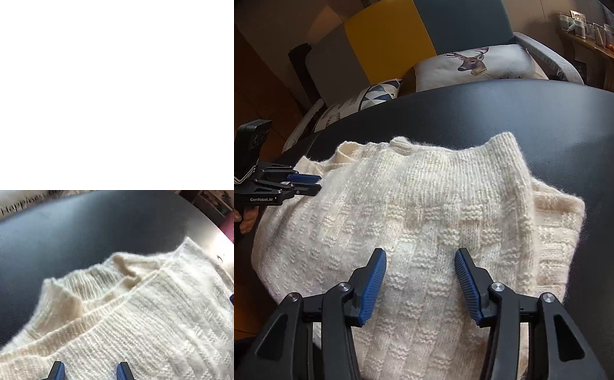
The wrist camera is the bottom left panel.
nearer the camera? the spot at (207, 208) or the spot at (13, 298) spot at (13, 298)
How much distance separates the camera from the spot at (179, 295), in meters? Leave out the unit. 0.201
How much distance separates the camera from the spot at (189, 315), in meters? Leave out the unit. 0.188
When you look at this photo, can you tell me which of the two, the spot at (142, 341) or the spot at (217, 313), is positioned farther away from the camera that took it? spot at (217, 313)
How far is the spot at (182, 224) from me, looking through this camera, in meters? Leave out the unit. 0.414
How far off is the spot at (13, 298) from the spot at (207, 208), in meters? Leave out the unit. 2.640
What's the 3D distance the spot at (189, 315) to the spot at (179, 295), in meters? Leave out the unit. 0.028
